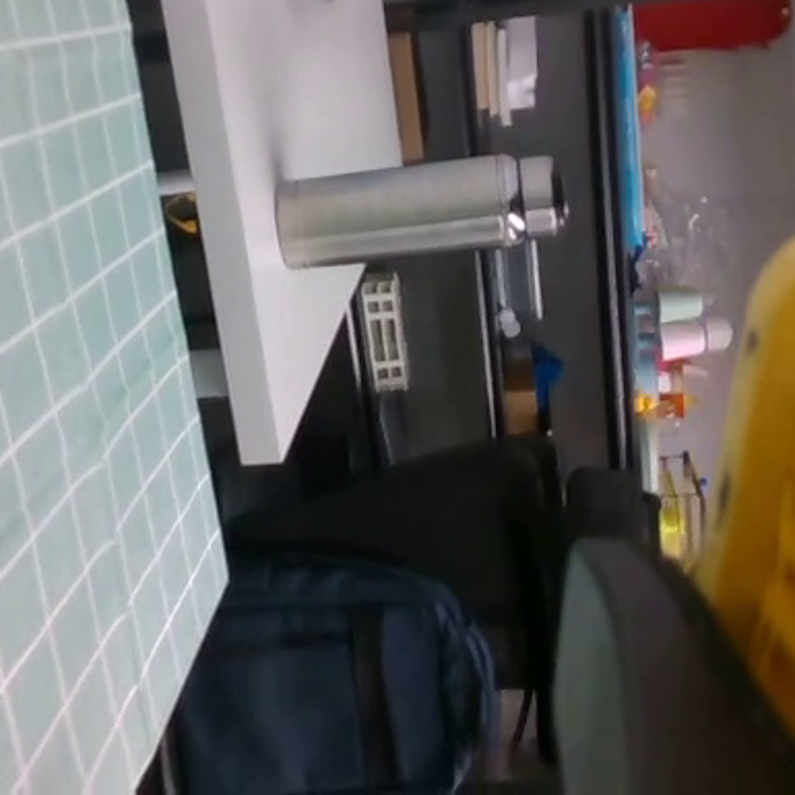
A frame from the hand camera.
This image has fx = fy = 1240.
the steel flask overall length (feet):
0.8
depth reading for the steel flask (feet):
3.4
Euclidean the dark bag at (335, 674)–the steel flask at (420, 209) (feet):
2.5
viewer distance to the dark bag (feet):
5.1
